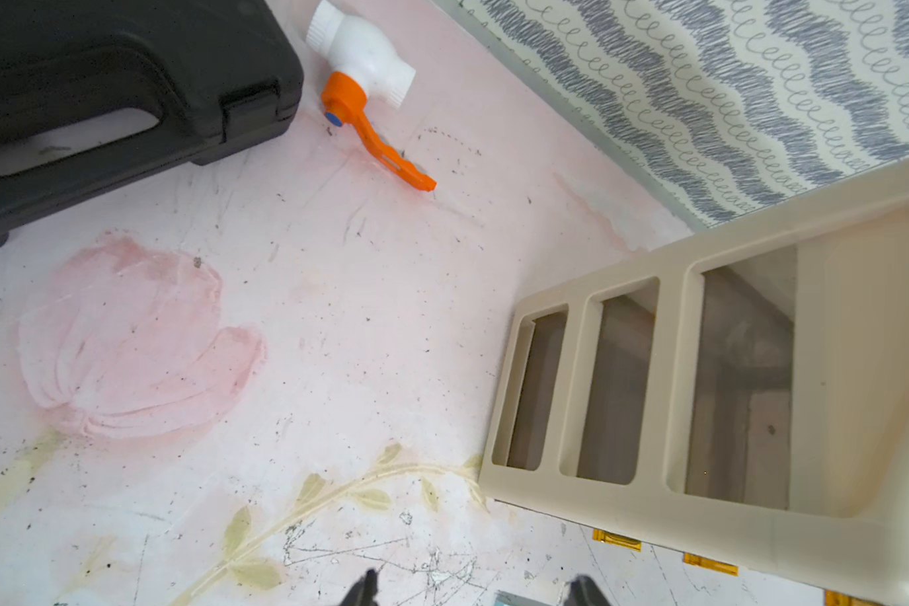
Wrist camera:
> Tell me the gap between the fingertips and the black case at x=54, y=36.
Around 27 centimeters, I'd say.
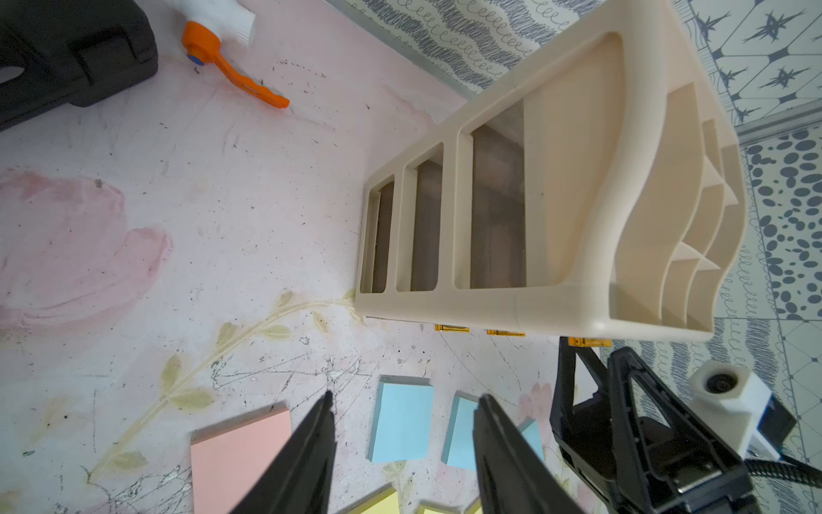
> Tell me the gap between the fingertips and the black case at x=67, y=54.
Around 28 centimeters, I'd say.
